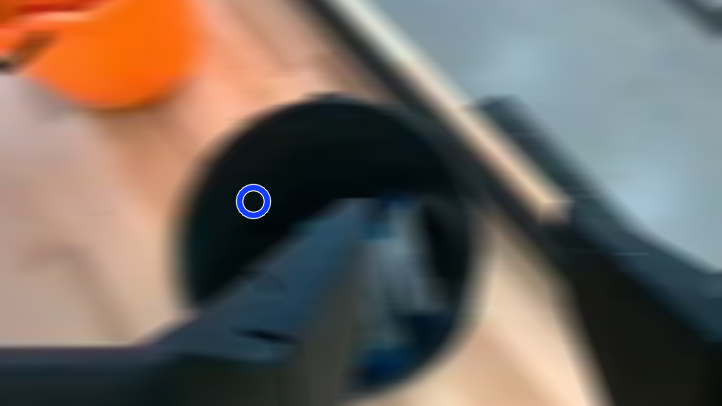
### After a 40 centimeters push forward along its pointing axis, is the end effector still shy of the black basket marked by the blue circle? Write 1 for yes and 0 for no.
0

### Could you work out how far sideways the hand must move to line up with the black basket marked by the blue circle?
left: 11 centimeters

